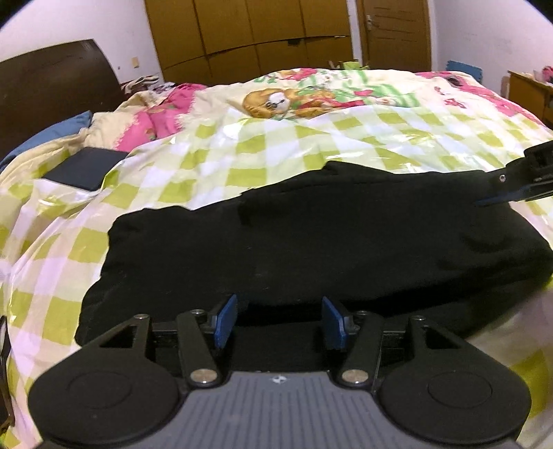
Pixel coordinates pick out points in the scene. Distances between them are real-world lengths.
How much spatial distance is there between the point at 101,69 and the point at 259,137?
1.233 meters

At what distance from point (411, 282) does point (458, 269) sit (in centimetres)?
4.6

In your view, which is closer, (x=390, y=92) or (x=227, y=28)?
(x=390, y=92)

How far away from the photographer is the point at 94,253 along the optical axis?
0.932ft

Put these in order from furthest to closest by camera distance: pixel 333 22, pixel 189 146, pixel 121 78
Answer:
pixel 333 22 > pixel 121 78 > pixel 189 146

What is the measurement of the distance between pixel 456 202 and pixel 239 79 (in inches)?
91.88

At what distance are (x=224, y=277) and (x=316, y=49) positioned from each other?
94.66 inches

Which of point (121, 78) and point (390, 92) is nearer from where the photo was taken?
point (390, 92)

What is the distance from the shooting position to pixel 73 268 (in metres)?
0.262

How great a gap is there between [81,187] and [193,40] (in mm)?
2100

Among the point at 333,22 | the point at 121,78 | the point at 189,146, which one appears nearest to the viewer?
the point at 189,146

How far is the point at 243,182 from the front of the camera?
13.84 inches

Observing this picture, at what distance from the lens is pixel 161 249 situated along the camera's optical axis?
0.221 metres

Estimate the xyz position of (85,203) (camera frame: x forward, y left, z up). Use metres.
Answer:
(0.401, 0.372, 0.070)

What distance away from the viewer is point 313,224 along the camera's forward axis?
0.218 meters

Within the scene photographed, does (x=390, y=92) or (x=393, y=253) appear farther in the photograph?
(x=390, y=92)

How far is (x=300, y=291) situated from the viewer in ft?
0.575

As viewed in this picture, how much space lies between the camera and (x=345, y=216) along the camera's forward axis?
0.731 feet

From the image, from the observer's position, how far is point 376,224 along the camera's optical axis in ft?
0.697

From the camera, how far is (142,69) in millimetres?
1547

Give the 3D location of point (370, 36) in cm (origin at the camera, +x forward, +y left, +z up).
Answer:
(209.4, -107.0, 228.1)

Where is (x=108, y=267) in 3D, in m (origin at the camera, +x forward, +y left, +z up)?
(0.228, 0.175, -0.030)

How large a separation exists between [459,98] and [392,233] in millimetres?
775
